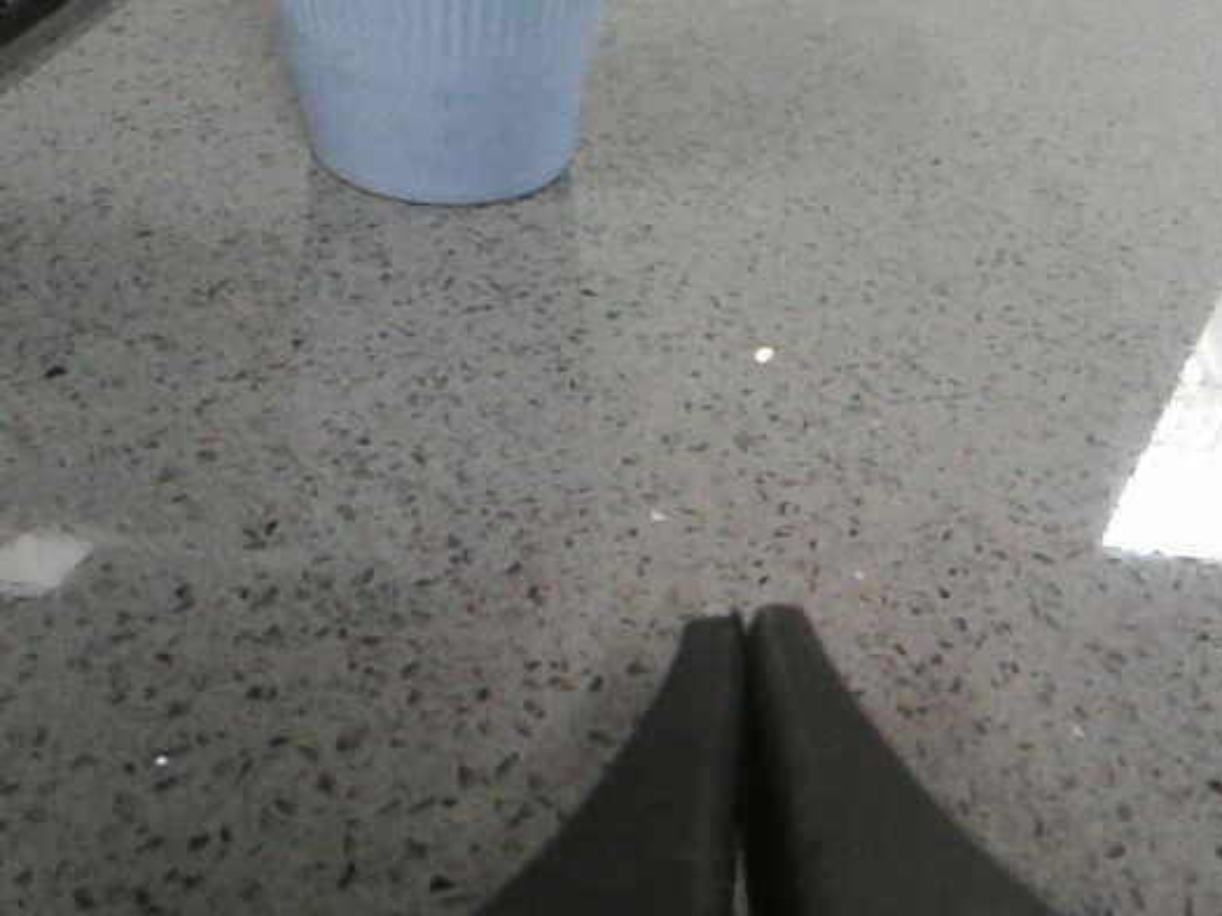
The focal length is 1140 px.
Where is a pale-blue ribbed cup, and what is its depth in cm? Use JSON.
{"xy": [435, 1], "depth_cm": 20.4}
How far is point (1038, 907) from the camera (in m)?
0.064
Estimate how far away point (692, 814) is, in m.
0.074
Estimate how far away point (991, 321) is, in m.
0.234
